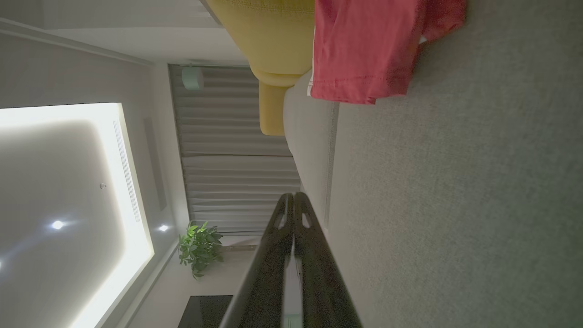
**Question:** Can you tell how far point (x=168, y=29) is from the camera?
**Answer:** 165.6 cm

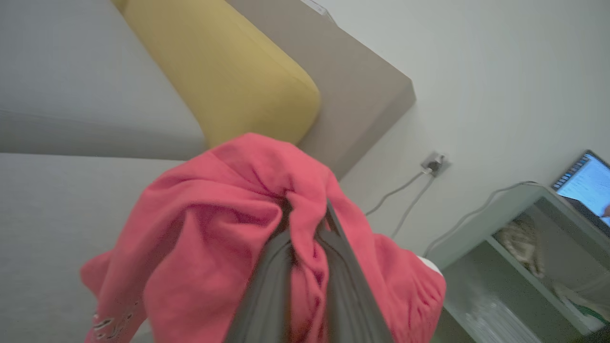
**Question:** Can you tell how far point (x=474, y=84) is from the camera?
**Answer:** 87.8 cm

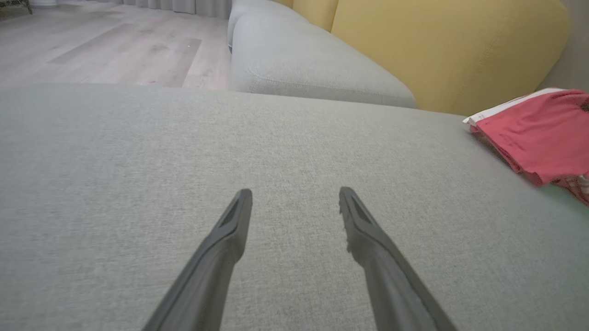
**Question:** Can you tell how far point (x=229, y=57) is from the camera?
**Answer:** 175.3 cm

